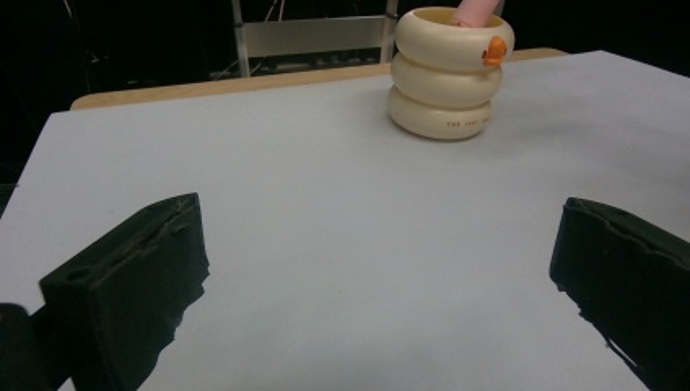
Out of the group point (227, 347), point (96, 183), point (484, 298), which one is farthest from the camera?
point (96, 183)

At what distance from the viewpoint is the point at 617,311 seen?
72mm

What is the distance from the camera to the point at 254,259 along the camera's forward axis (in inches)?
8.41

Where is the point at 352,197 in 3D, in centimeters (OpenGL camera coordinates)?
(0.5, -0.1, -26.3)

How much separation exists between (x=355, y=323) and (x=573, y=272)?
12.2 centimetres

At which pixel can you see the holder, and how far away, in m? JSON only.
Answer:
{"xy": [449, 74], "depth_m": 0.295}

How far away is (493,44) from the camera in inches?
10.94

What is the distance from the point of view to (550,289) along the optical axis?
205 millimetres

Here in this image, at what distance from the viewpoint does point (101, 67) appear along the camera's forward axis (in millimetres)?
1472

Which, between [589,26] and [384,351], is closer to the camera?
[384,351]

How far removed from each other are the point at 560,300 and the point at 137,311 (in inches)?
8.37

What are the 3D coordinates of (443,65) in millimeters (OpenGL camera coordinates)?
(81, 107, -290)

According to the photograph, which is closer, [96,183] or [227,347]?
[227,347]

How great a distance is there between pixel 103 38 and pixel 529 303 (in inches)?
75.35

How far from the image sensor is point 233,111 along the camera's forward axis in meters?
0.37

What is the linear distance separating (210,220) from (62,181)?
0.13m

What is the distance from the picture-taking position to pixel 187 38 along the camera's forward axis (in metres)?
1.53

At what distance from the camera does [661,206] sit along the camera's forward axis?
270 mm
